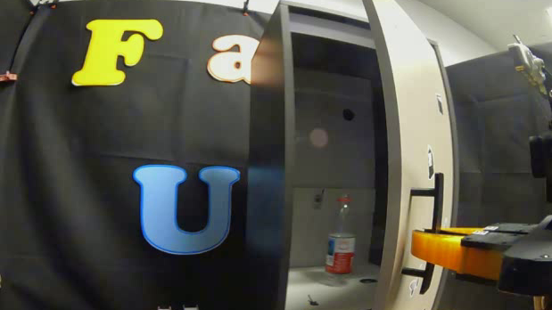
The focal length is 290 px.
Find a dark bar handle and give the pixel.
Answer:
(438,199)

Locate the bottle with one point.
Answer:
[341,246]

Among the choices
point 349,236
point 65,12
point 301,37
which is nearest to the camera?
point 301,37

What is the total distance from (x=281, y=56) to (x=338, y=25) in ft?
0.581

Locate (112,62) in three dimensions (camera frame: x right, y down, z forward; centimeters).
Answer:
(-52.0, -36.7, 79.1)

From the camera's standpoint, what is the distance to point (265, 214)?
53.3 cm

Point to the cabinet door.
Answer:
(411, 153)

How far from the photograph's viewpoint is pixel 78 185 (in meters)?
0.686

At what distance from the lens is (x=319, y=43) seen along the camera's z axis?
1.818 feet

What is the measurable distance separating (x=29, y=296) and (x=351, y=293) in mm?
945

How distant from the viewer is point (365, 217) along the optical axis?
0.783 metres

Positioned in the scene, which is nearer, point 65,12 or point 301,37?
point 301,37

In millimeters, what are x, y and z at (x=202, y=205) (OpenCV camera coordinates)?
(-217, 171, 819)

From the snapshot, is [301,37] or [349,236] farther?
[349,236]

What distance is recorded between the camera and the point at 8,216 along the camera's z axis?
556 mm

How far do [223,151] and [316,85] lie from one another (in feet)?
1.197

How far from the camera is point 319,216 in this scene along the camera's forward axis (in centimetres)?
74.7

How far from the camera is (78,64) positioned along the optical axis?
74.2cm

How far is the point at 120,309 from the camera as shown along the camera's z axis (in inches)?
26.29

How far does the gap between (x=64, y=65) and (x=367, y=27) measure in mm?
907
